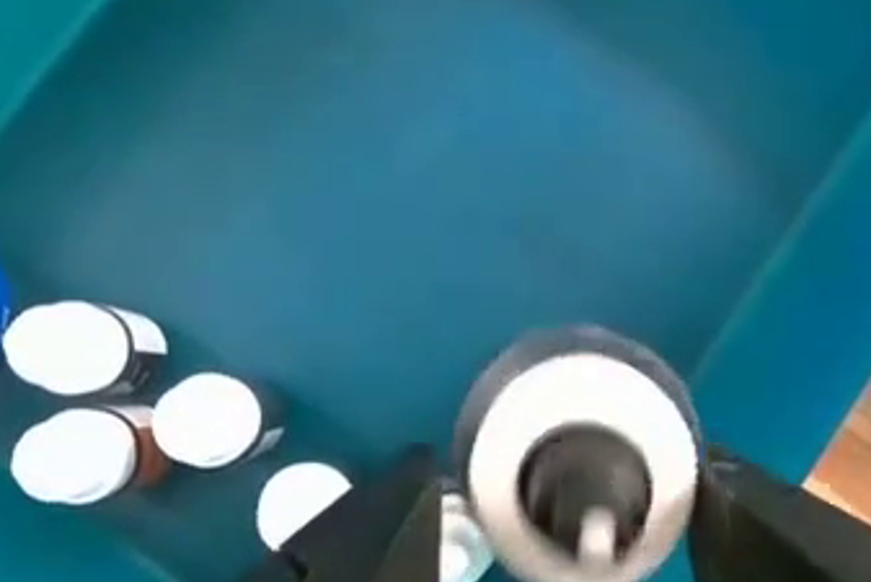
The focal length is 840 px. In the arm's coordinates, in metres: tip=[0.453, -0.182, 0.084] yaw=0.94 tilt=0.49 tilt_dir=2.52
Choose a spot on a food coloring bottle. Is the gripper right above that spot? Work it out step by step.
Food coloring bottle: at (575, 477)
Spot straight below the gripper: (570, 475)
Offset right in the picture ≈ -0.001 m
Offset up in the picture ≈ 0.001 m
Picture right, in the arm's axes = (cos(yaw), sin(yaw)) = (cos(0.94), sin(0.94)) = (0.590, 0.808)
Picture up, in the arm's axes = (-sin(yaw), cos(yaw)) = (-0.808, 0.590)
Move = offset right * picture right + offset up * picture up = -0.001 * (0.590, 0.808) + 0.001 * (-0.808, 0.590) = (-0.001, 0.000) m
Target = tip + move = (0.453, -0.182) + (-0.001, 0.000) = (0.452, -0.182) m
Length of the move = sqrt((-0.001)^2 + 0.000^2) = 0.001 m
Lined up (within 0.02 m)? 0.001 < 0.02, so yes
